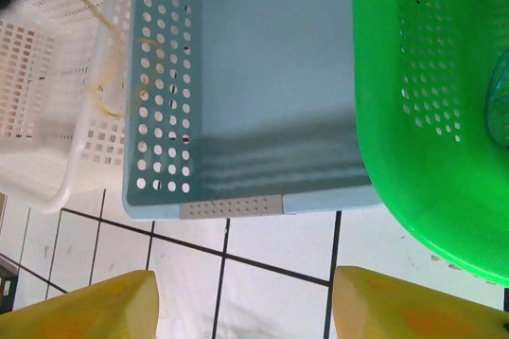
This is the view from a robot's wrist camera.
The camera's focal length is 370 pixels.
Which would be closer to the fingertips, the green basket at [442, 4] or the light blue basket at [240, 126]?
The green basket
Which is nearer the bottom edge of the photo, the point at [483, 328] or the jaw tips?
The point at [483, 328]
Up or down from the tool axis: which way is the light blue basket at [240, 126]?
Down
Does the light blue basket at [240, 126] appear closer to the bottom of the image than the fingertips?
No
